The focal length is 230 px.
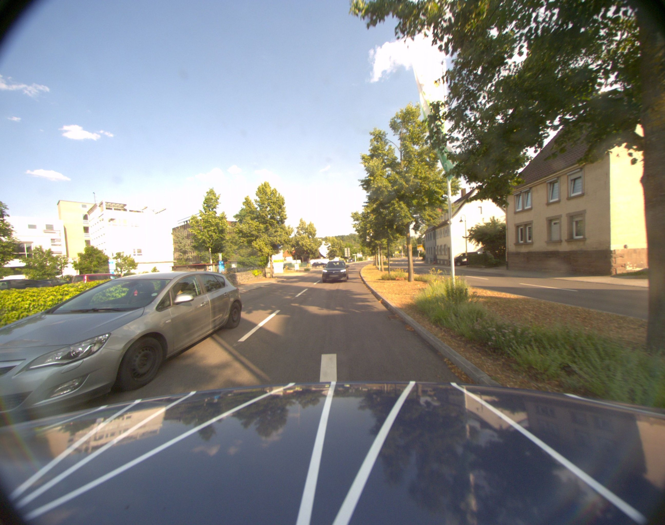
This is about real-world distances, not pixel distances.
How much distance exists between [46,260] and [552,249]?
58739mm

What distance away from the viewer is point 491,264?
26.6 meters

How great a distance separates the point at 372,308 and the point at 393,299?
143 cm

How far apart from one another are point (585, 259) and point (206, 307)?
69.0ft

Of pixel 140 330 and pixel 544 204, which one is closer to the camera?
pixel 140 330

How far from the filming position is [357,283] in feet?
55.8

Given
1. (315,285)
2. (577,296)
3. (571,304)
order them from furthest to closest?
1. (315,285)
2. (577,296)
3. (571,304)

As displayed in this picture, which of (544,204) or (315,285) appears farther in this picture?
(544,204)

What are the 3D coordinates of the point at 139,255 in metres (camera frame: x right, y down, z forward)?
(-47.70, -2.38, 57.34)

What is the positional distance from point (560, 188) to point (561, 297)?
1222 cm

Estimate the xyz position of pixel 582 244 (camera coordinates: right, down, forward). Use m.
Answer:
(15.91, -1.31, 14.95)

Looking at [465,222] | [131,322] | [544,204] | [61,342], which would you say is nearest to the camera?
[61,342]

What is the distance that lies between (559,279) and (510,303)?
37.9 ft

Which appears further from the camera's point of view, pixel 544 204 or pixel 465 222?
pixel 465 222

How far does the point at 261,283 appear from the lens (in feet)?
62.8

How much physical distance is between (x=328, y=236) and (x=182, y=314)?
5776 centimetres

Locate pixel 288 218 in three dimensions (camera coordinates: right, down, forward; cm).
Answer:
(-450, -467, 2332)

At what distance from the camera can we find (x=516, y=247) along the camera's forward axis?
832 inches

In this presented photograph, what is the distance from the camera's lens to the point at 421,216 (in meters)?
13.9

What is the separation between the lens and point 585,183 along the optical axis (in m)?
14.5

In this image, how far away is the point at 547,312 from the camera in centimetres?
627

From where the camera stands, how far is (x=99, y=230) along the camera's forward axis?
57.3 meters

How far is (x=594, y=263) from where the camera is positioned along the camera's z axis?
14.2m
